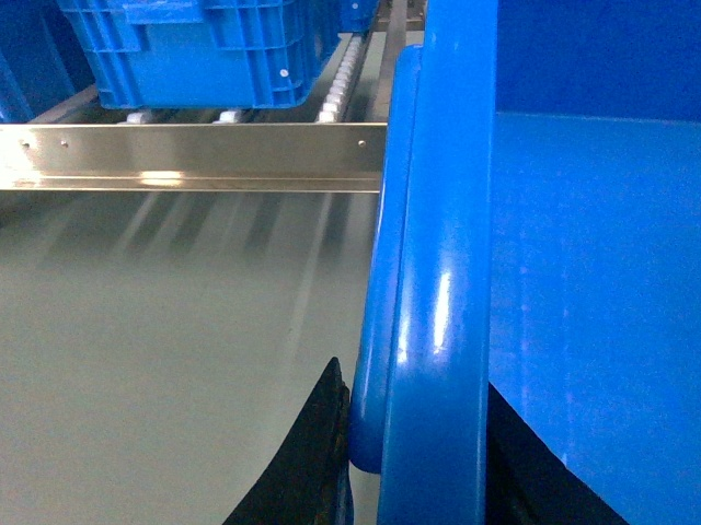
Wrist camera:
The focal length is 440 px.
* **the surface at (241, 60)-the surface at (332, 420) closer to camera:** surface at (332, 420)
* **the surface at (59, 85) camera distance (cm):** 68.1
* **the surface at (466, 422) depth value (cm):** 6.7
